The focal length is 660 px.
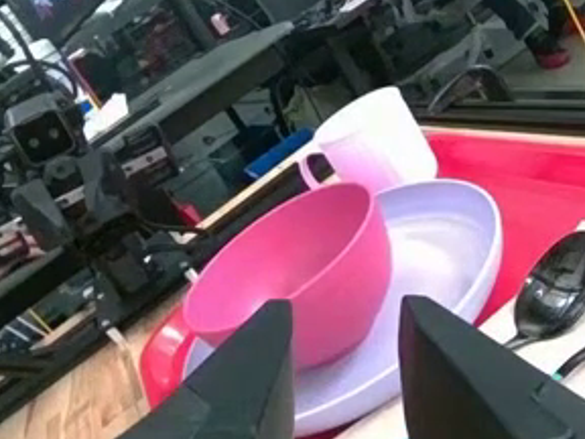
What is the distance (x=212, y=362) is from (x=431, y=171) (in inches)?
21.37

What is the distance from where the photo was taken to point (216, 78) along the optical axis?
1.204m

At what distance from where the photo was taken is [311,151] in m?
0.645

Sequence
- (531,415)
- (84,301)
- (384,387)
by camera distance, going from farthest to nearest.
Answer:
(84,301), (384,387), (531,415)

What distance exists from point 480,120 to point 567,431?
641 millimetres

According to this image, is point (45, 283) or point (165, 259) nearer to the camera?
point (165, 259)

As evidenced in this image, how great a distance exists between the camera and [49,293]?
43.99 inches

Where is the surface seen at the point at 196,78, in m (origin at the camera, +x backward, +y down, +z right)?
(-1.336, -0.287, -0.197)

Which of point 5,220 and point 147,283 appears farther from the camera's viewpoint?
point 147,283

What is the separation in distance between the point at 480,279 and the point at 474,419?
0.315 m

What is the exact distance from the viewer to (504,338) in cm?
36.2

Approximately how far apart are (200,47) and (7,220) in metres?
1.336

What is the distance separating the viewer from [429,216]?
51.3cm

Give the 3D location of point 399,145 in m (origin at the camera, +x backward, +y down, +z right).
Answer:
(-0.575, -0.064, 0.092)

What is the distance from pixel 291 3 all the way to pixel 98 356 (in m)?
3.764

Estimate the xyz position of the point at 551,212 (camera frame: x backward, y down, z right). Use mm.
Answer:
(-465, -5, 181)

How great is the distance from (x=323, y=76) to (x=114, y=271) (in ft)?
10.507

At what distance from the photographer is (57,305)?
3.293 ft

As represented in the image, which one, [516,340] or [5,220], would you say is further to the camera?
[5,220]

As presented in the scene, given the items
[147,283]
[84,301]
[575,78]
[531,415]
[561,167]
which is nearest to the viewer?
[531,415]

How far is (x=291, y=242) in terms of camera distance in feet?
1.636

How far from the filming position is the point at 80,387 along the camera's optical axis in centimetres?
69.9

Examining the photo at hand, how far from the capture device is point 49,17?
139.8cm
